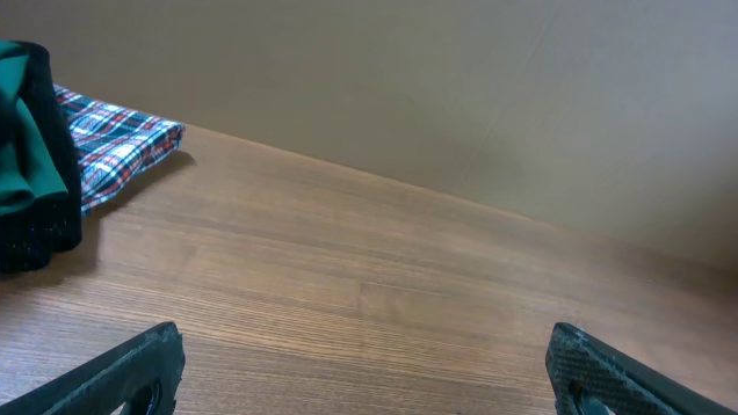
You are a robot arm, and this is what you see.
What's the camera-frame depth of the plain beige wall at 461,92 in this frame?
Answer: 572 millimetres
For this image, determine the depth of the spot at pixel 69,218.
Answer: 278 millimetres
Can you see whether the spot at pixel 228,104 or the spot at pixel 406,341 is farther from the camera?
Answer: The spot at pixel 228,104
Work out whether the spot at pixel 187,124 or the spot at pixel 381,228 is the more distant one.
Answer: The spot at pixel 187,124
